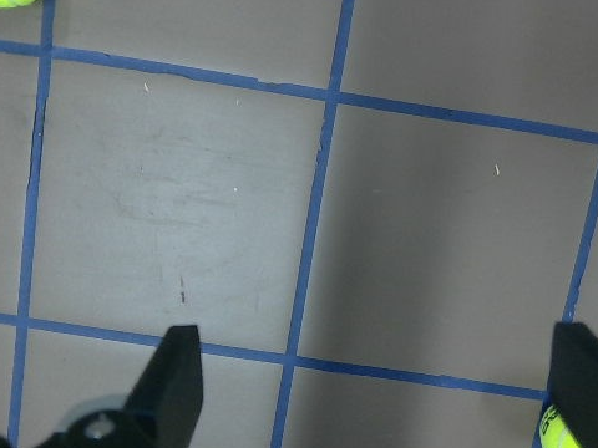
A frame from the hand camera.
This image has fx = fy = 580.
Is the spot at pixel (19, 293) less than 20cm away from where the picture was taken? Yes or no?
No

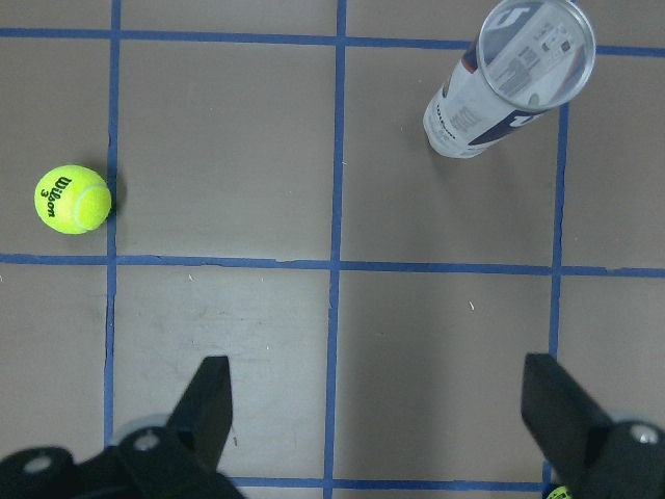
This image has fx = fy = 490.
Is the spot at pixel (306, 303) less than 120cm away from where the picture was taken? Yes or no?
Yes

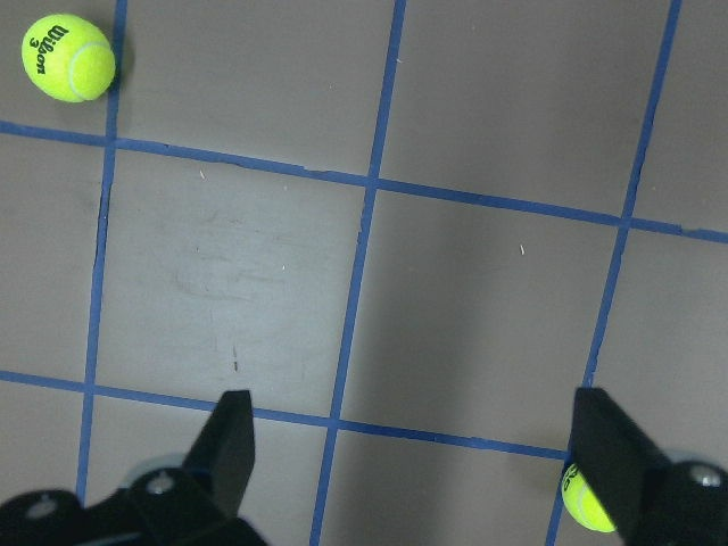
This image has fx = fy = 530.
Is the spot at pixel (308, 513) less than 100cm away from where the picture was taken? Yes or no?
Yes

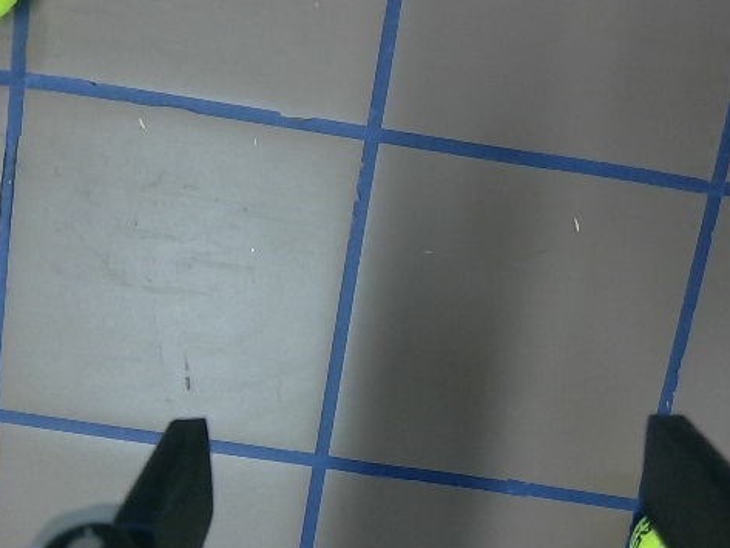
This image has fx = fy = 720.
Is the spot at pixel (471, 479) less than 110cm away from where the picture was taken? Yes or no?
Yes

